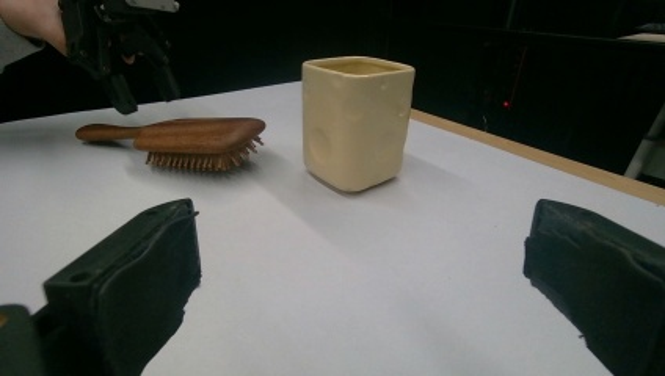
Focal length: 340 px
farther object (the surface at (573, 151) | the surface at (392, 260))	surface at (573, 151)
range to the surface at (496, 60) (feet)	6
measured depth of the surface at (501, 80) (feet)	6
